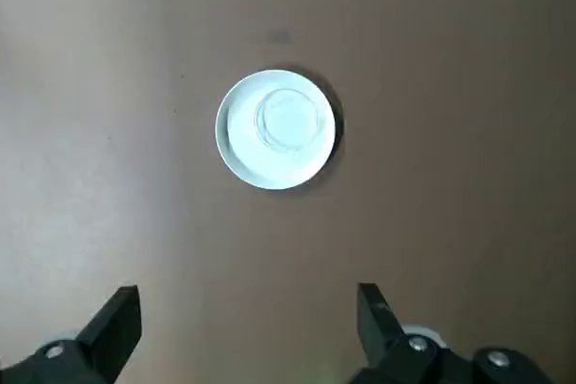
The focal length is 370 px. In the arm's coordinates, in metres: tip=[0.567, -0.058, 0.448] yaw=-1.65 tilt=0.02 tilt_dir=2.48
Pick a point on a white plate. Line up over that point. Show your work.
White plate: at (276, 118)
Where the gripper would land: (271, 155)
Offset right in the image ≈ 0.008 m
Offset up in the image ≈ 0.058 m
Image right, in the arm's axes = (cos(yaw), sin(yaw)) = (cos(-1.65), sin(-1.65)) = (-0.079, -0.997)
Image up, in the arm's axes = (-sin(yaw), cos(yaw)) = (0.997, -0.079)
Move = offset right × image right + offset up × image up = 0.008 × (-0.079, -0.997) + 0.058 × (0.997, -0.079) = (0.057, -0.013) m
New position = tip + move = (0.567, -0.058) + (0.057, -0.013) = (0.624, -0.071) m
Length of the move = √(0.057² + (-0.013)²) = 0.058 m
Lined up already (within 0.02 m)? 0.058 ≥ 0.02, so no
